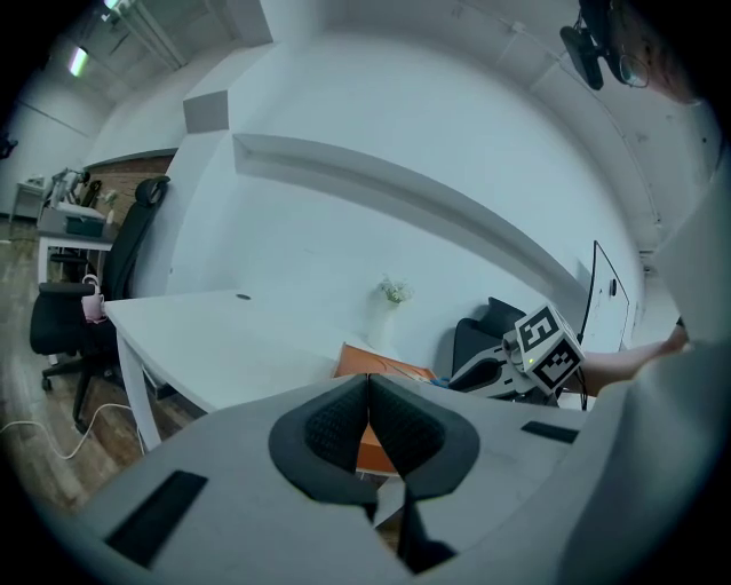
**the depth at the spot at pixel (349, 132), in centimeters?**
60.3 cm

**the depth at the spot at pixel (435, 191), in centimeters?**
70.2 cm

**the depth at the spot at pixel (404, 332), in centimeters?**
82.9 cm

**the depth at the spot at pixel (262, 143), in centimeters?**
65.5 cm

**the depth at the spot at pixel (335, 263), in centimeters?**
79.7 cm

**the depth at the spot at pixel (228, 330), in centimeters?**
39.7 cm

